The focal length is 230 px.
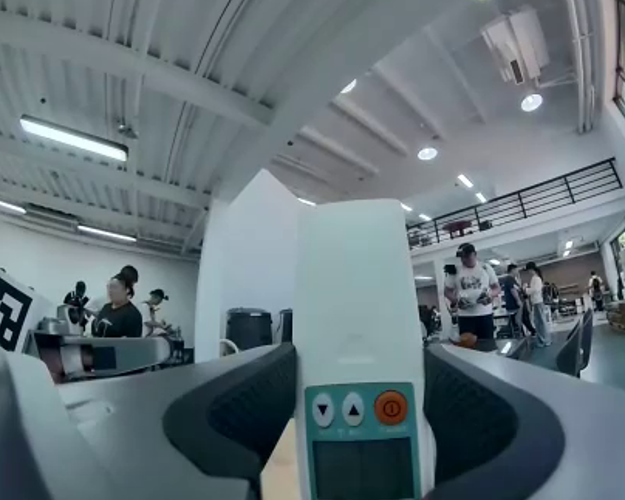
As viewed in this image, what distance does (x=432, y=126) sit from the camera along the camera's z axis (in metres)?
5.217

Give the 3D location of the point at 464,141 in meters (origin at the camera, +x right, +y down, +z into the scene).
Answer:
(4.109, -3.027, 5.160)

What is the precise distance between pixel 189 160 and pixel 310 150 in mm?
4927

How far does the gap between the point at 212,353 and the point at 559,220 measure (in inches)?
261.00

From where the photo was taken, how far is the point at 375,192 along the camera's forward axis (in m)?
7.805

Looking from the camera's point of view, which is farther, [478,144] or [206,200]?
[478,144]

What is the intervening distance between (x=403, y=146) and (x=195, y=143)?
6084mm

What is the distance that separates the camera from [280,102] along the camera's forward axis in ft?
5.299

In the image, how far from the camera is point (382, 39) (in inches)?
36.30

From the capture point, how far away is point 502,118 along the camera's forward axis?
4268mm

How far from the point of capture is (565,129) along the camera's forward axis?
3.000 metres

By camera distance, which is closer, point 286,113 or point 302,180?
point 286,113

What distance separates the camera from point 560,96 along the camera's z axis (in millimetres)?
2818

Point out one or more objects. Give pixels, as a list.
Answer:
- white remote control [359, 355]

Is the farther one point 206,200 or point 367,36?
point 206,200

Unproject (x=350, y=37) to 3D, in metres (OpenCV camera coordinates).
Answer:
(0.156, -1.211, 1.037)

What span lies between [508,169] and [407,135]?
2984 millimetres

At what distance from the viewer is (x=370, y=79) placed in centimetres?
438.7
